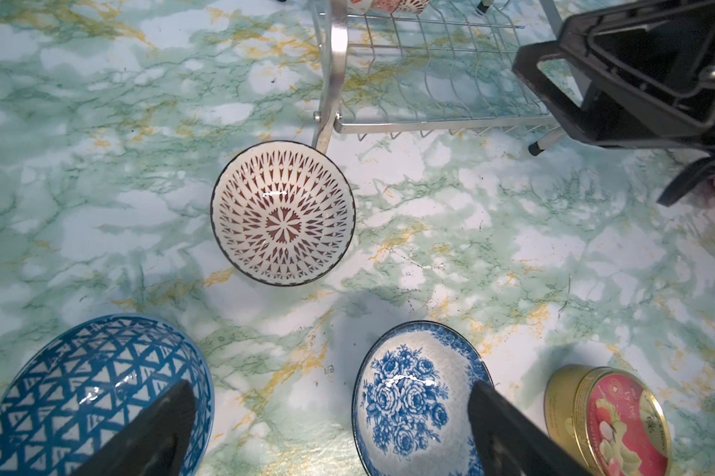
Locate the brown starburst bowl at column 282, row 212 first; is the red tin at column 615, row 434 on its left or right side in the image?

right

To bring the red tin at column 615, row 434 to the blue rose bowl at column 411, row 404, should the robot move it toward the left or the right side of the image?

left

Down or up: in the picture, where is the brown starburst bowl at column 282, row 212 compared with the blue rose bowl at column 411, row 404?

up

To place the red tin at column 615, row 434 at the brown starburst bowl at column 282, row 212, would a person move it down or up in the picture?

up

